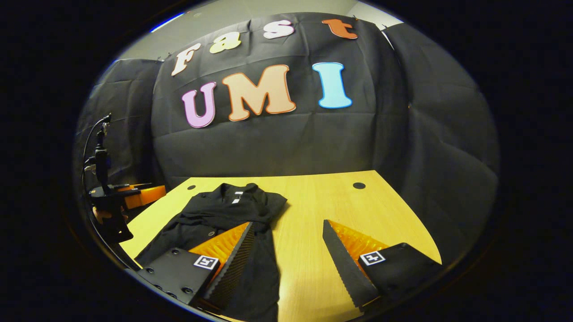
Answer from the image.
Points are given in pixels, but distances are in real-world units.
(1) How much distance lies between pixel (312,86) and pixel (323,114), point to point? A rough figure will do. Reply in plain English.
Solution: The straight-line distance between pixel (312,86) and pixel (323,114) is 18 cm.
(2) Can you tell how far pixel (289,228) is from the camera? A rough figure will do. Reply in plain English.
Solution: The distance from the camera to pixel (289,228) is 40 cm.
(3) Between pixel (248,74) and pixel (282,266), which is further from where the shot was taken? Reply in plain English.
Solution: Between pixel (282,266) and pixel (248,74), the one lying at greater depth is pixel (248,74).
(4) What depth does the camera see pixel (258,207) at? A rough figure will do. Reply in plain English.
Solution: The range from the camera to pixel (258,207) is 47 cm.
